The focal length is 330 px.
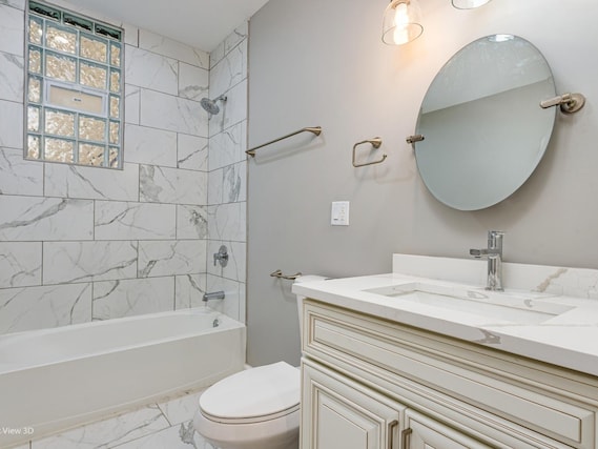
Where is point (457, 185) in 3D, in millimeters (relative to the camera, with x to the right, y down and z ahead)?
(578, -142, 1198)

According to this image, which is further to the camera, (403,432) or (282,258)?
(282,258)

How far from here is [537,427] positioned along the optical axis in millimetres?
560

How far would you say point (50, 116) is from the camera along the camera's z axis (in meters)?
2.21

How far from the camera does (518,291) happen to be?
1010 mm

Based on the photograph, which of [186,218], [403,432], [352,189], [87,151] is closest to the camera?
[403,432]

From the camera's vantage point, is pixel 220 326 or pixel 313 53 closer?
pixel 313 53

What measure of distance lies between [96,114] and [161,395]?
79.6 inches

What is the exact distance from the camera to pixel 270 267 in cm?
212

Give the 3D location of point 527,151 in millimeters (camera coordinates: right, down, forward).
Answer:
(716, -228, 1036)

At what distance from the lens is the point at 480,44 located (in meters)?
1.14

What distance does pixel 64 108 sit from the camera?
2.26 metres

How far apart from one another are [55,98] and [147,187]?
828 millimetres

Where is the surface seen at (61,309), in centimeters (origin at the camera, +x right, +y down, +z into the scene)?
(-165, 59, 225)

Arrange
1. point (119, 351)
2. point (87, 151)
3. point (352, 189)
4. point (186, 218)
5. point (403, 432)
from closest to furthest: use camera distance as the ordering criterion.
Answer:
point (403, 432), point (352, 189), point (119, 351), point (87, 151), point (186, 218)

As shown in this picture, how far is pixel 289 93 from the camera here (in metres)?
1.99

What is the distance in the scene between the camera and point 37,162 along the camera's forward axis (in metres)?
2.15

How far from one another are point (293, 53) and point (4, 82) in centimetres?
183

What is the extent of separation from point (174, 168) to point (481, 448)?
8.76 feet

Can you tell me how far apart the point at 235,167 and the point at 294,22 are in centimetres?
106

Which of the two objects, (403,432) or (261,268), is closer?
(403,432)

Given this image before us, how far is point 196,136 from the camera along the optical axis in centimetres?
283

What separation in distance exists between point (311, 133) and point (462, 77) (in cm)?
82
